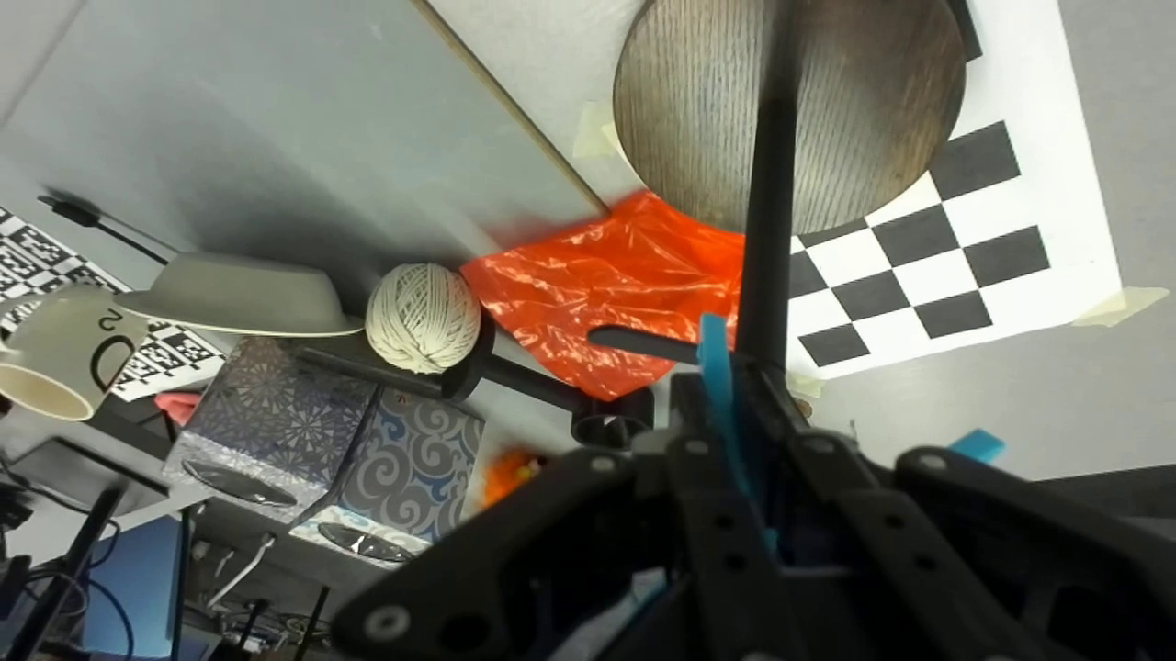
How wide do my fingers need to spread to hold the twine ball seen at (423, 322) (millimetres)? 76 mm
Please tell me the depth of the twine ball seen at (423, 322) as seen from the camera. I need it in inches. 17.8 in
